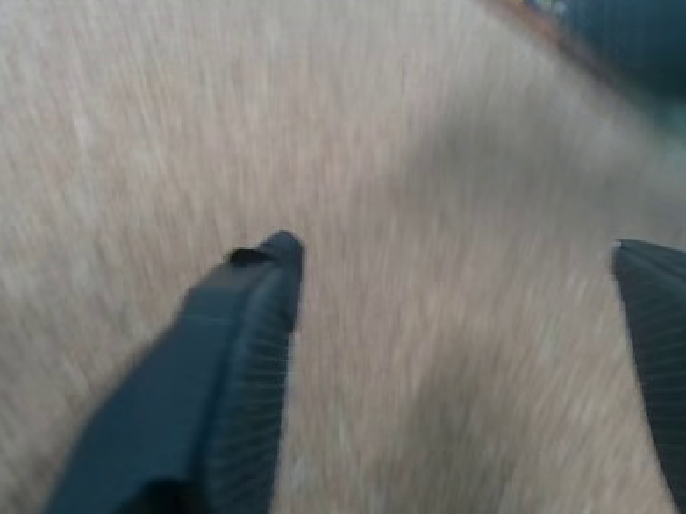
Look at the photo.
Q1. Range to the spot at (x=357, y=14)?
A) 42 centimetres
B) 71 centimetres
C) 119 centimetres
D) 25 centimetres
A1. D

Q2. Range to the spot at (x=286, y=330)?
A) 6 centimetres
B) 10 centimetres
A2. B

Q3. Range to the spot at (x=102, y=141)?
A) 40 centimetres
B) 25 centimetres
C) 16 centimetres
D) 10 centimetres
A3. C

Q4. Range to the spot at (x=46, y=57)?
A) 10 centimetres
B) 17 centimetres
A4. B

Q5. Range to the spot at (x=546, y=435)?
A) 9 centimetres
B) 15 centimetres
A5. B

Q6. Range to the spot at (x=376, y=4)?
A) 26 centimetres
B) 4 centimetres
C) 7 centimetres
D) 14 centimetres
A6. A

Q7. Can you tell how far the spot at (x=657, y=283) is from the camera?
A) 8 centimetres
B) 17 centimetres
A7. A

